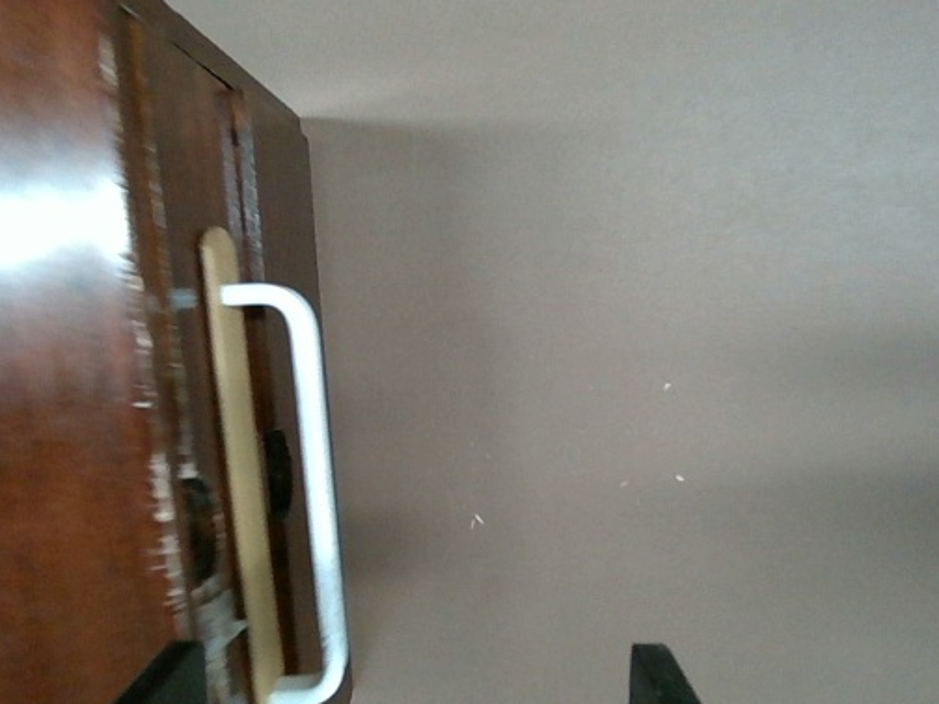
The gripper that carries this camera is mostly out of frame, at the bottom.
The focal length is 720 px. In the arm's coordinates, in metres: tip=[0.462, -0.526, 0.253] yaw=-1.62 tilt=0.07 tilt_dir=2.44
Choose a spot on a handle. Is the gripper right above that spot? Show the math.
Handle: pixel (304, 690)
Spot straight below the gripper: (464, 448)
Gap right in the image ≈ -0.058 m
Gap up in the image ≈ -0.063 m
Image right, in the arm's axes = (cos(yaw), sin(yaw)) = (cos(-1.62), sin(-1.62)) = (-0.049, -0.999)
Image up, in the arm's axes = (-sin(yaw), cos(yaw)) = (0.999, -0.049)
Move = gap right × image right + gap up × image up = -0.058 × (-0.049, -0.999) + (-0.063) × (0.999, -0.049) = (-0.060, 0.061) m
New position = tip + move = (0.462, -0.526) + (-0.060, 0.061) = (0.402, -0.465) m
Distance to move = √((-0.060)² + 0.061²) = 0.086 m
Lined up (within 0.02 m)? 0.086 ≥ 0.02, so no
